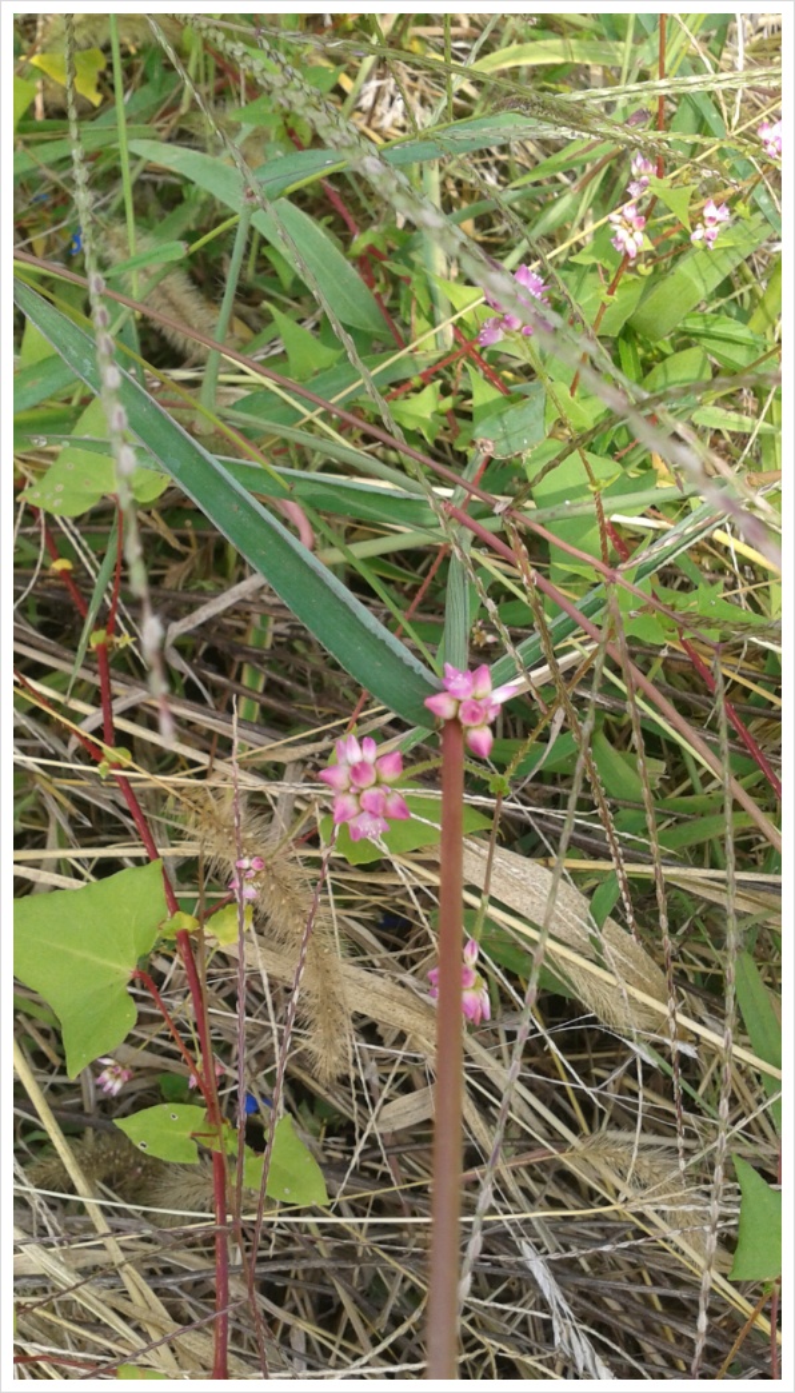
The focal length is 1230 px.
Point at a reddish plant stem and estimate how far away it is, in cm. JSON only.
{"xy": [190, 976], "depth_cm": 32.8}
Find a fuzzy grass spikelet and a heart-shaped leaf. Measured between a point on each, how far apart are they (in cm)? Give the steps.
Fuzzy grass spikelet: pixel (286, 922), depth: about 33.7 cm
Heart-shaped leaf: pixel (90, 956), depth: about 31.4 cm
Gap across the image: about 4.8 cm
Depth gap = 33.7 - 31.4 = 2.3 cm
Total distance = sqrt(gap across the image^2 + depth gap^2) = sqrt(4.8^2 + 2.3^2) = 5.3 cm
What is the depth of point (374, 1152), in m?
0.387
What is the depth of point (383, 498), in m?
0.347
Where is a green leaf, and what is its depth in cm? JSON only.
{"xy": [258, 534], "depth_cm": 28.6}
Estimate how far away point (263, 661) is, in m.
0.407
